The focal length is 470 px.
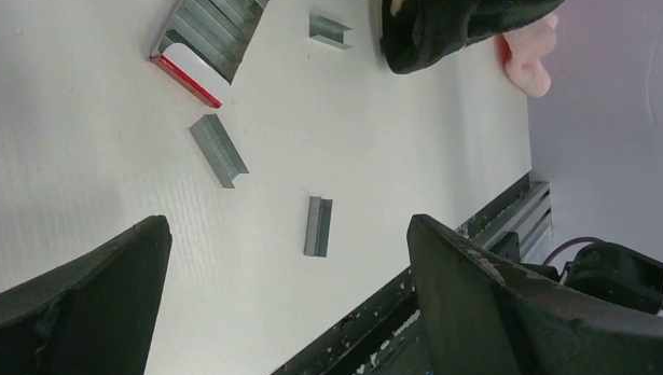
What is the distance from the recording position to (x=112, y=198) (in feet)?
0.599

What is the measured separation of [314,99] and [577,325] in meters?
0.236

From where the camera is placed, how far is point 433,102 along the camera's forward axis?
0.424 m

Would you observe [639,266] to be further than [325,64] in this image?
Yes

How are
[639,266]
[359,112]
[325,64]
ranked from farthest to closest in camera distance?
1. [639,266]
2. [359,112]
3. [325,64]

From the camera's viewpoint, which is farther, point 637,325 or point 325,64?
point 325,64

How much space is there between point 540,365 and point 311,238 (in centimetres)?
21.2

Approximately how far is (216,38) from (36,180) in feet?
0.336

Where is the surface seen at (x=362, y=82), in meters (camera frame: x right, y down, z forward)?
(0.022, -0.075, 0.331)

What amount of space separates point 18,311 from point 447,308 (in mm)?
90

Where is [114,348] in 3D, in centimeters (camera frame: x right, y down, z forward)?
(-4.8, 3.6, 10.1)

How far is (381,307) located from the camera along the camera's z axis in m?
0.361

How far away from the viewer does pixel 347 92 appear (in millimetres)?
316

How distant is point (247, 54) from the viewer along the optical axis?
0.791 feet

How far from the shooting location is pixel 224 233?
23.1cm

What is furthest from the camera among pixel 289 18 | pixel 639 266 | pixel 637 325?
pixel 639 266

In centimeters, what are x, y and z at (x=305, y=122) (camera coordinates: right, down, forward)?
(-1.6, -4.0, 28.0)

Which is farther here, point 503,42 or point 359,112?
point 503,42

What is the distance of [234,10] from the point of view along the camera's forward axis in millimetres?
222

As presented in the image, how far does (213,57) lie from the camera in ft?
0.705

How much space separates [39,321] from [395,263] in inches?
12.62

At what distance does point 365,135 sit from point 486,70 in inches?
10.50

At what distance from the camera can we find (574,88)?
70.9 centimetres
